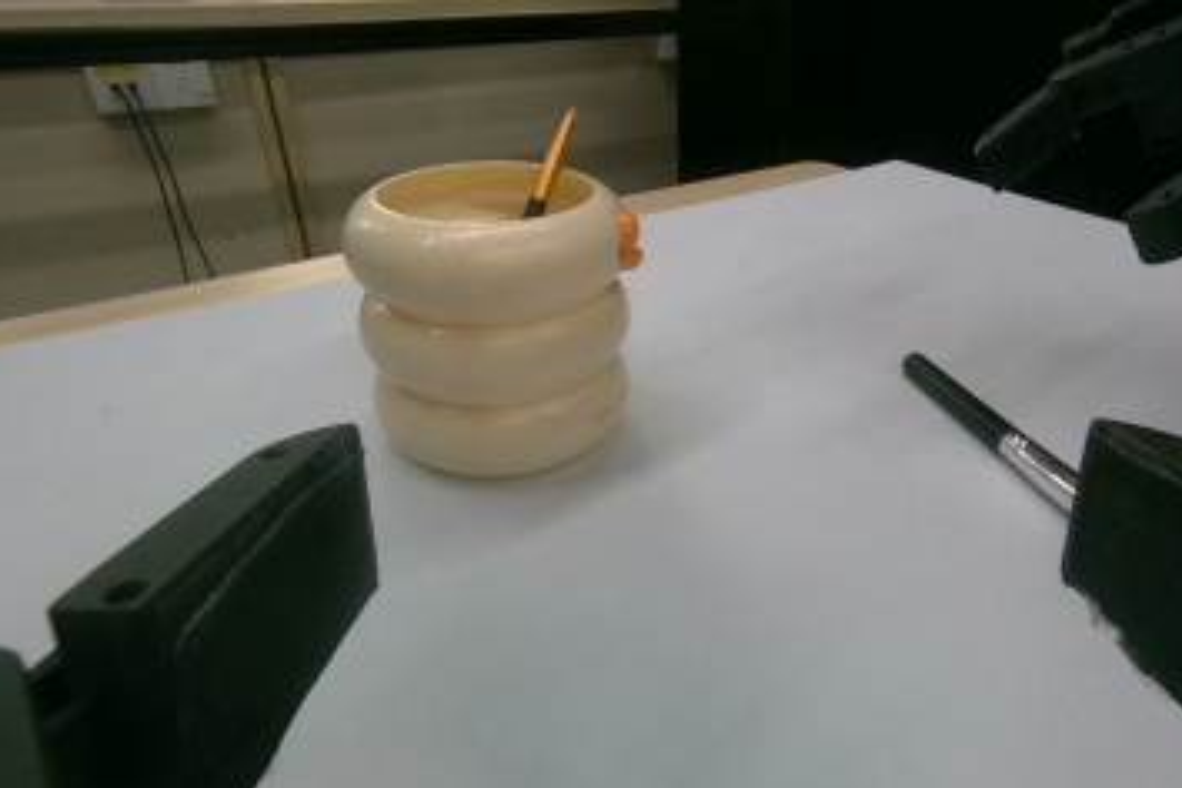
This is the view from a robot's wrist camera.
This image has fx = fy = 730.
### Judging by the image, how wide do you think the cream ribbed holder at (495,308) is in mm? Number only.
96

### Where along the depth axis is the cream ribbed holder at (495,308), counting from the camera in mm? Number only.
234

